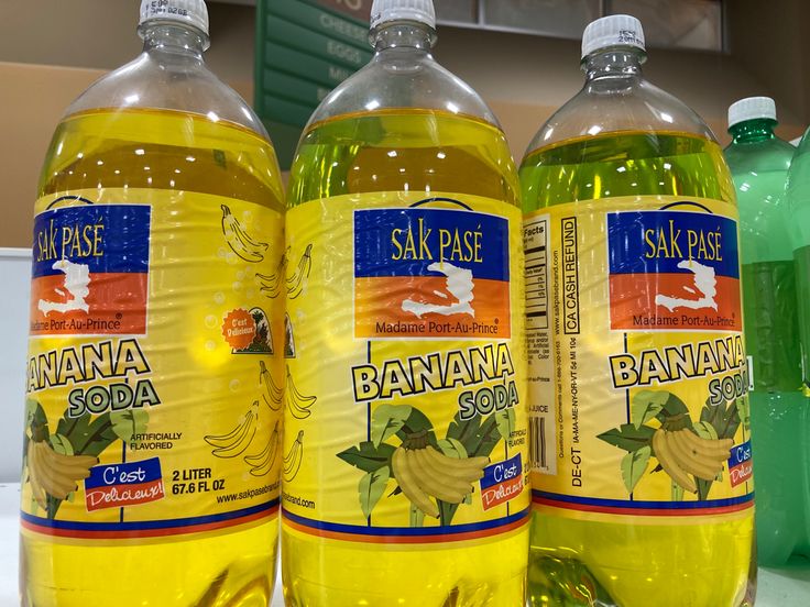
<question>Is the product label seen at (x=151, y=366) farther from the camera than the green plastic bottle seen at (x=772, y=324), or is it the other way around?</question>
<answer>green plastic bottle</answer>
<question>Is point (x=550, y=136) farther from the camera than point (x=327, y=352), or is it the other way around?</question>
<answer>point (x=550, y=136)</answer>
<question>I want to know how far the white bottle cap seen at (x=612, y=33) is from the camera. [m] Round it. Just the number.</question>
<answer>0.43</answer>
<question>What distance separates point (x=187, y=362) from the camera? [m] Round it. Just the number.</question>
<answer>0.37</answer>
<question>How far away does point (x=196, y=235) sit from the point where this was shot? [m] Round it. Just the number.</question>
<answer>0.38</answer>
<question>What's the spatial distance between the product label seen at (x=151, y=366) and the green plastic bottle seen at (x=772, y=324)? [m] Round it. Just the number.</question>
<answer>0.34</answer>
